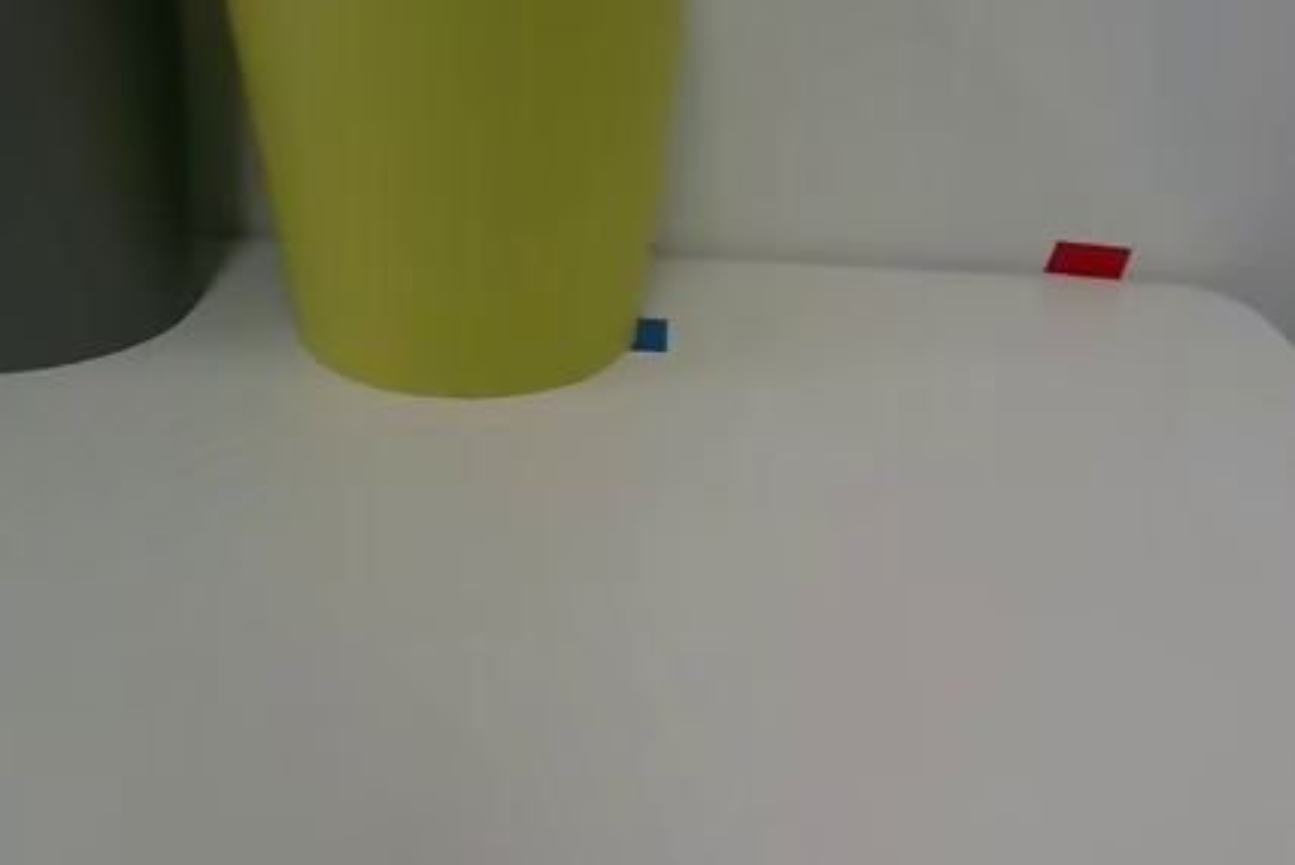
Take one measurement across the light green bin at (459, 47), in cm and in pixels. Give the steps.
Physical size ~ 16.6 cm
Opposite edges: (240, 53), (672, 88)
Size in pixels = sqrt((672 - 240)**2 + (88 - 53)**2) = 433 px
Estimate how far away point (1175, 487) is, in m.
0.48
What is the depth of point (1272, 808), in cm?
33.1
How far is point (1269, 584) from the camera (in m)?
0.42
